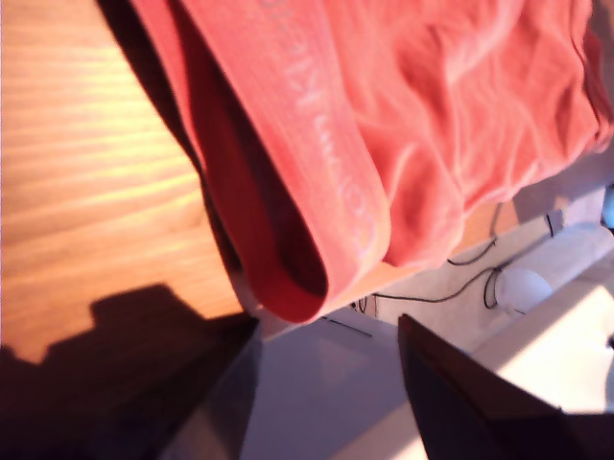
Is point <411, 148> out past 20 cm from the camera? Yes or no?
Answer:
no
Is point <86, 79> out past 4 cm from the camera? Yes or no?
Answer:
yes
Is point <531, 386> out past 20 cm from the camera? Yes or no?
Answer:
yes
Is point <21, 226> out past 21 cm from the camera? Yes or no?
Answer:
no
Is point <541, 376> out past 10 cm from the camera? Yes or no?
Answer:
yes
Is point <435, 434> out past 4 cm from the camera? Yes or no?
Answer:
yes
